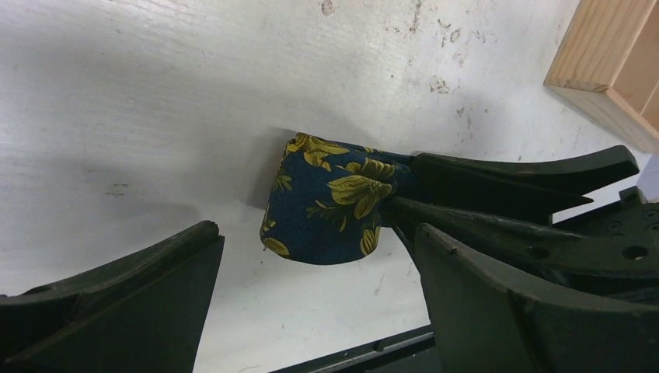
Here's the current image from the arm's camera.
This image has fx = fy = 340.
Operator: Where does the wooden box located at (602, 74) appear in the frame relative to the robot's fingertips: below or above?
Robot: above
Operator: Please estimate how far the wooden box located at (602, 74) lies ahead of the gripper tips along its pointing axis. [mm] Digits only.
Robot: 161
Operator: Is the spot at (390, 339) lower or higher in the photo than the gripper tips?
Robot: lower
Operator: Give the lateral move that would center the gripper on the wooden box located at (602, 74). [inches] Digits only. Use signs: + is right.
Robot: +9
